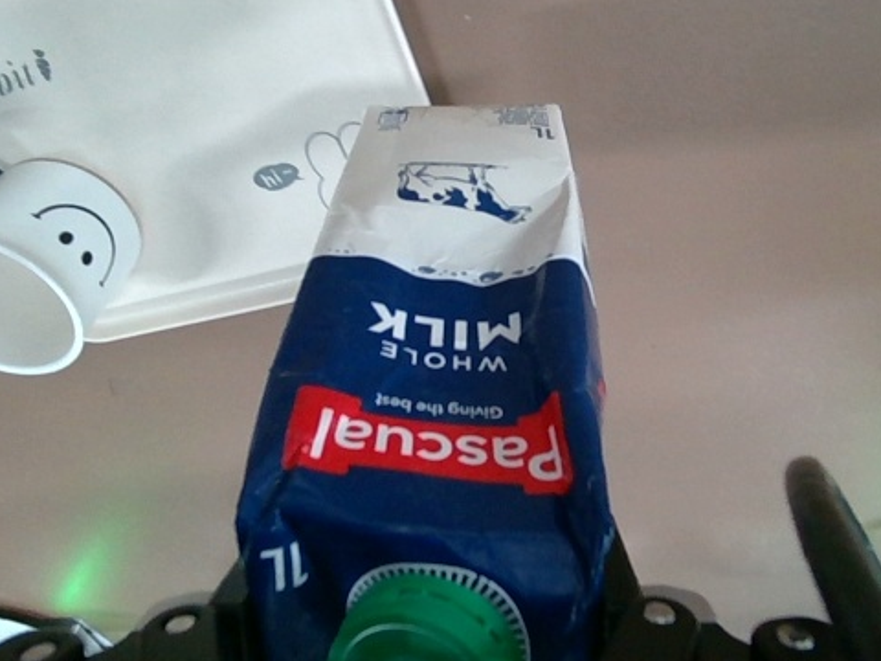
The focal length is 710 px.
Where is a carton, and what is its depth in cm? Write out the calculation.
Location: (426, 390)
Opposite edges: (259, 412), (601, 412)
Apparent span = 601 - 259 = 342 px
Actual span ≈ 6.8 cm
Distance = focal length * actual span / apparent span = 710 * 6.8 / 342 = 14.1 cm
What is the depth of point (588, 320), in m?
0.169
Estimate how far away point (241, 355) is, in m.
0.503
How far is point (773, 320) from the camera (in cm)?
45.5
